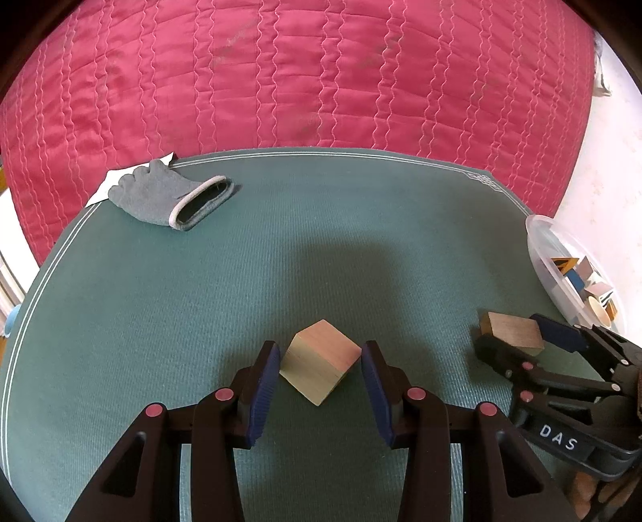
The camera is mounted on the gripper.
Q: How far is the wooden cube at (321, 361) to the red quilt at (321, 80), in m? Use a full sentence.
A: From the wooden cube at (321, 361) to the red quilt at (321, 80) it is 0.402 meters.
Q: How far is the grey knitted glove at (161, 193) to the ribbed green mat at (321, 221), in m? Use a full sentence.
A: From the grey knitted glove at (161, 193) to the ribbed green mat at (321, 221) it is 0.181 meters.
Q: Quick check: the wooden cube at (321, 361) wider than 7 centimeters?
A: No.
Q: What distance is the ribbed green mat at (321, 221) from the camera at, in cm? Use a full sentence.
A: Looking through the camera, the ribbed green mat at (321, 221) is about 22.4 centimeters away.
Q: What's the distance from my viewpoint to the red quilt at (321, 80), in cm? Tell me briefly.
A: The red quilt at (321, 80) sits 29.6 centimeters from the camera.
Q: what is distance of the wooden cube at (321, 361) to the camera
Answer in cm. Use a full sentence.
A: In camera coordinates, the wooden cube at (321, 361) has a depth of 11.1 centimeters.
